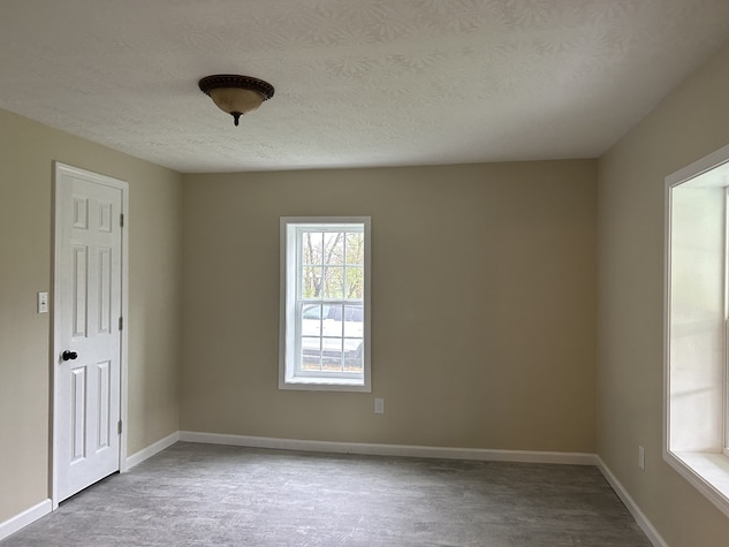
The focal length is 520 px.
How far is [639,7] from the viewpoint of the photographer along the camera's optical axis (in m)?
1.71

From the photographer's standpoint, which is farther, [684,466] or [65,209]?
[65,209]

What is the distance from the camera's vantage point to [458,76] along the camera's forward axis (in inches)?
91.7

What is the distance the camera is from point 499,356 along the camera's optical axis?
4.08 metres

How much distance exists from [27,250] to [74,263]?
1.24ft

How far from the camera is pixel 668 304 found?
2.58 m

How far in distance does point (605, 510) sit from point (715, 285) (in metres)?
1.56

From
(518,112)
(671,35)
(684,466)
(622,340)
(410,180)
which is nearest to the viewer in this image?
(671,35)

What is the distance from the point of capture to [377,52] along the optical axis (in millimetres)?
2066

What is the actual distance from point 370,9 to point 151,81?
1193mm

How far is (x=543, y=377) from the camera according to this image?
4025 mm

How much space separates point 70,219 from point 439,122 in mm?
2385

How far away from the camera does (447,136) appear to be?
3.33 m

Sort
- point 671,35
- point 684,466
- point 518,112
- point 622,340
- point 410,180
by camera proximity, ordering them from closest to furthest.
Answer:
point 671,35
point 684,466
point 518,112
point 622,340
point 410,180

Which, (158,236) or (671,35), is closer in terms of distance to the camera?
(671,35)

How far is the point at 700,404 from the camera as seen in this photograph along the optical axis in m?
2.54

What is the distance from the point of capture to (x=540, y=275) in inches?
158

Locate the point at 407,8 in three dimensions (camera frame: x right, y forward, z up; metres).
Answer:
(0.14, 1.72, 0.89)

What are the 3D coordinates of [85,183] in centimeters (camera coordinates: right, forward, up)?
(-185, 342, 60)

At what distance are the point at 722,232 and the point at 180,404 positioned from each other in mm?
4185

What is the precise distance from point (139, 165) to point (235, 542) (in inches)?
110

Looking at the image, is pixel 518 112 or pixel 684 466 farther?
pixel 518 112

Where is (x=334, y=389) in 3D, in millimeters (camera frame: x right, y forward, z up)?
(-251, 4313, -973)
